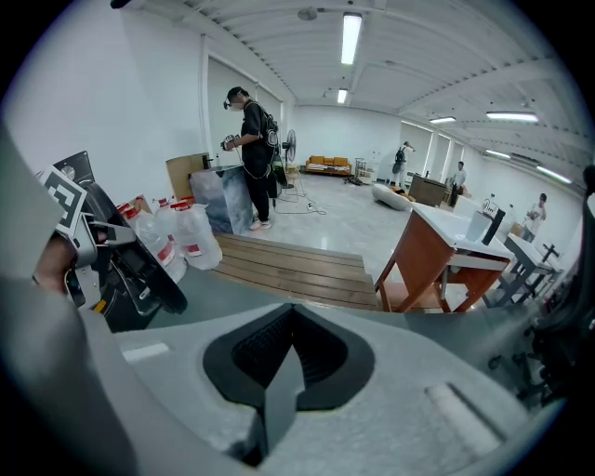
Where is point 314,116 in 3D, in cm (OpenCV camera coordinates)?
(72.2, -428.1, 422.3)

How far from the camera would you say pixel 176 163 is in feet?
3.652

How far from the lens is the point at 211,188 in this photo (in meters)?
1.295

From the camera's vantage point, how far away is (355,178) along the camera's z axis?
447.9 cm

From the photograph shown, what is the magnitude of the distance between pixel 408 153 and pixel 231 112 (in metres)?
5.477

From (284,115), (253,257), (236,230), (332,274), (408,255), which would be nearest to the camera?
(408,255)

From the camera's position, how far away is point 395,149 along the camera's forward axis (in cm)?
406.4

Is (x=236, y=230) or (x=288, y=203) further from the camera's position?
(x=288, y=203)

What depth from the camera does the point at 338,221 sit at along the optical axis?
204.2 centimetres

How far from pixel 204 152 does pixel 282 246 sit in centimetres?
154.4

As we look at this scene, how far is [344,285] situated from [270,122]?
1697 mm

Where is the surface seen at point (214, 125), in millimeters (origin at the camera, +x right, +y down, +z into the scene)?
(-1118, -1510, 1495)

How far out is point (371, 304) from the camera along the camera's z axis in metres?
0.748

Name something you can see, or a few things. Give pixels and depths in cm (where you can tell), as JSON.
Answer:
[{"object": "door", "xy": [140, 271]}, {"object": "person", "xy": [252, 140], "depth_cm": 119.4}]

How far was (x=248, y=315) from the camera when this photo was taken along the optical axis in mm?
84

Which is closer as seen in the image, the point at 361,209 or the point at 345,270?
the point at 345,270

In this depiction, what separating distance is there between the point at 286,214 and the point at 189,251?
1.579m

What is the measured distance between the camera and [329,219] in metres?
2.080
